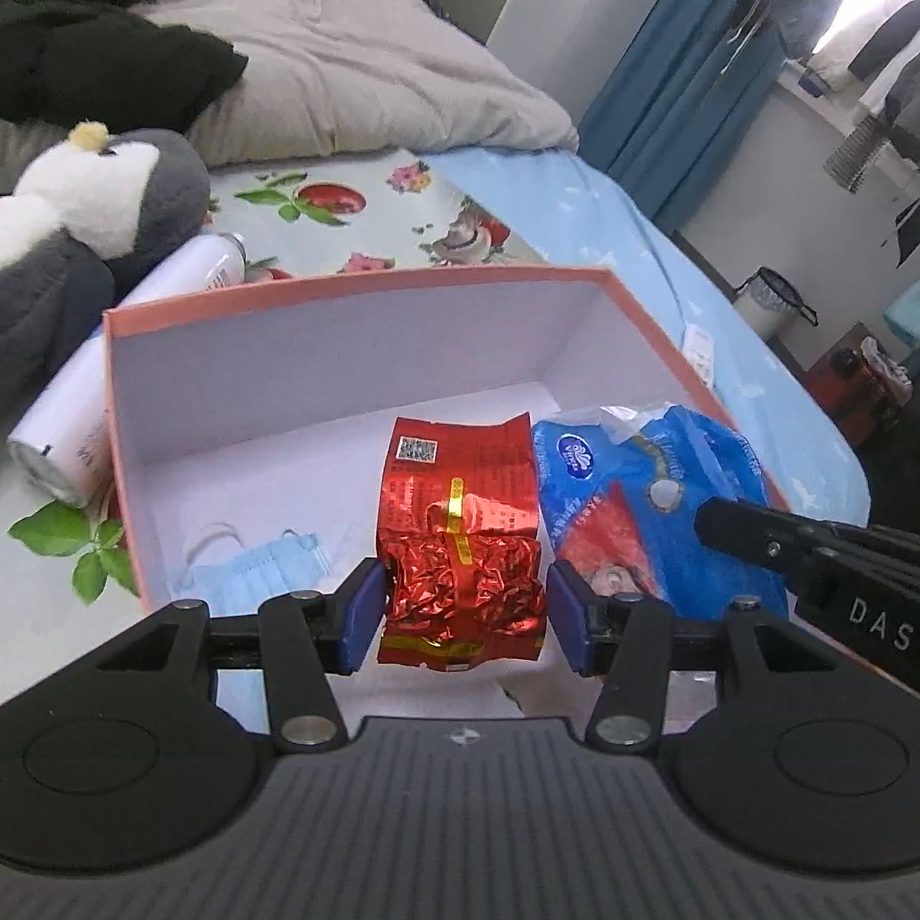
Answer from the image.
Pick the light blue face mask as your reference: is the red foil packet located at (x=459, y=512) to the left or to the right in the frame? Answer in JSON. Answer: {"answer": "right"}
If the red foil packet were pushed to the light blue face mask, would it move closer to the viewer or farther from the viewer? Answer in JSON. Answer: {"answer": "farther"}
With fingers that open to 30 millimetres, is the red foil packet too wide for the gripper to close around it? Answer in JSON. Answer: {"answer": true}
